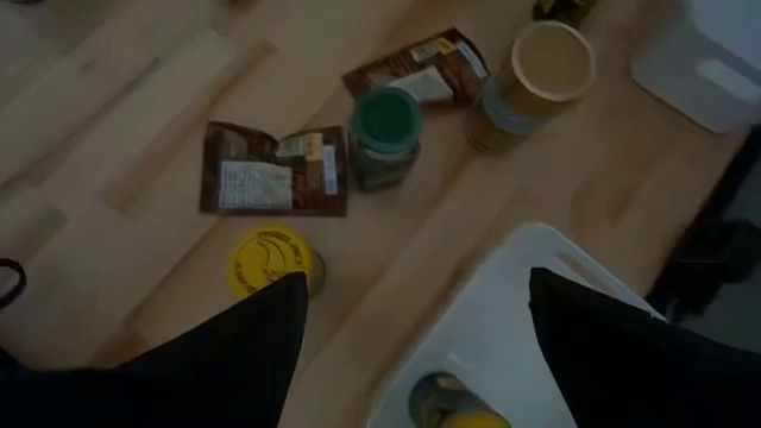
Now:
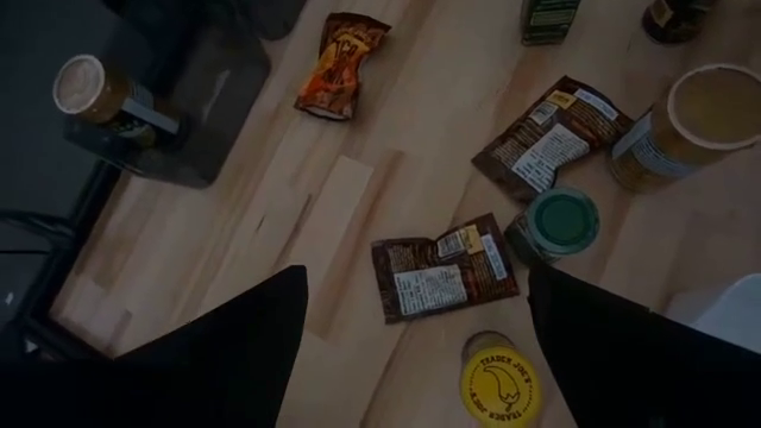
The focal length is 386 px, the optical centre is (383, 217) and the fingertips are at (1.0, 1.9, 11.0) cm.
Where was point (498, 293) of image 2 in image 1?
[325, 208]
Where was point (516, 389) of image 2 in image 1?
[283, 267]
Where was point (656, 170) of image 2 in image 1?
[499, 125]
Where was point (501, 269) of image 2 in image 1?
[333, 183]
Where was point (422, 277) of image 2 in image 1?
[251, 171]
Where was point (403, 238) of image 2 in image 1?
[246, 127]
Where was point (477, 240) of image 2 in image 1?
[318, 149]
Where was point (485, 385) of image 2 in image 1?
[253, 257]
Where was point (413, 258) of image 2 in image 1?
[247, 149]
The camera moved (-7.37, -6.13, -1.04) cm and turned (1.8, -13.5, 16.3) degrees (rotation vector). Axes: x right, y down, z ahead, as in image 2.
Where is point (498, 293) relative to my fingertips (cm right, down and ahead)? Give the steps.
In image 1: (325, 208)
Lens distortion: small
With the camera's turn undone = (325, 208) rotated by (-1.8, 13.5, -16.3) degrees = (417, 224)
Parallax in x = 417 - 498 = -81 px
Pixels from centre = 417 - 383 = 34 px
Depth = (focal length * move right - pixels from centre * move ahead) / parallax = (386 * (-7.37) - 34 * (-1.04)) / (-81) = (-2844.82 - (-35.36)) / (-81) = -2809.46 / (-81) = 34.7 cm
Right of the camera = (x - centre x) * depth / focal length = (498 - 383) * 34.7 / 386 = 10.3 cm
Down from the camera = (y - centre y) * depth / focal length = (293 - 217) * 34.7 / 386 = 6.8 cm
From the fingertips = (right, down, depth) - fingertips = (10.3, 6.8, 34.7) - (1.0, 1.9, 11.0) = (9.3, 4.9, 23.7) cm
Between the fingers? no
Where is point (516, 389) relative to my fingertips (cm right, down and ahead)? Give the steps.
In image 1: (283, 267)
Lens distortion: small
With the camera's turn undone = (283, 267) rotated by (-1.8, 13.5, -16.3) degrees = (394, 291)
Parallax in x = 394 - 516 = -122 px
Pixels from centre = 394 - 383 = 11 px
Depth = (focal length * move right - pixels from centre * move ahead) / parallax = (386 * (-7.37) - 11 * (-1.04)) / (-122) = (-2844.82 - (-11.44)) / (-122) = -2833.38 / (-122) = 23.2 cm
Right of the camera = (x - centre x) * depth / focal length = (516 - 383) * 23.2 / 386 = 8.0 cm
Down from the camera = (y - centre y) * depth / focal length = (389 - 217) * 23.2 / 386 = 10.3 cm
From the fingertips = (right, down, depth) - fingertips = (8.0, 10.3, 23.2) - (1.0, 1.9, 11.0) = (7.0, 8.4, 12.2) cm
Between the fingers? no
